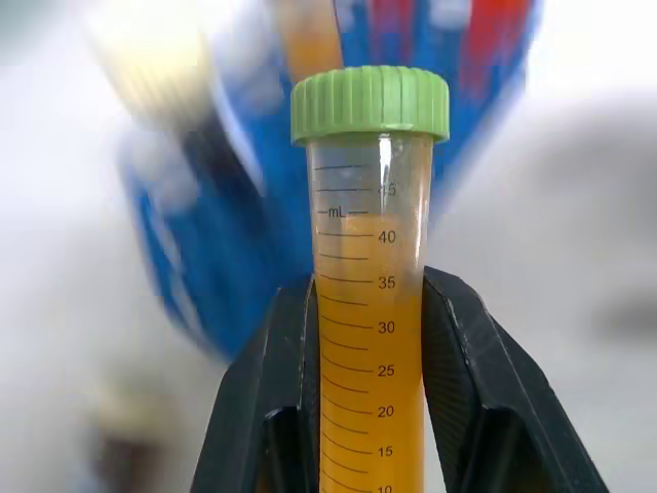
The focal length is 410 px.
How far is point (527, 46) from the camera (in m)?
0.22
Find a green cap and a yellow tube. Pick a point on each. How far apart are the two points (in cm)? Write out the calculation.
Green cap: at (371, 103), depth ≈ 7.5 cm
Yellow tube: at (371, 308), depth ≈ 8.4 cm
Difference in the image plane ≈ 3.9 cm
Depth difference = 8.4 − 7.5 = 0.9 cm
Total distance = √(difference in the image plane² + depth difference²) = √(3.9² + 0.9²) = 4.0 cm
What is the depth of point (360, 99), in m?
0.07
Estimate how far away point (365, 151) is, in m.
0.08
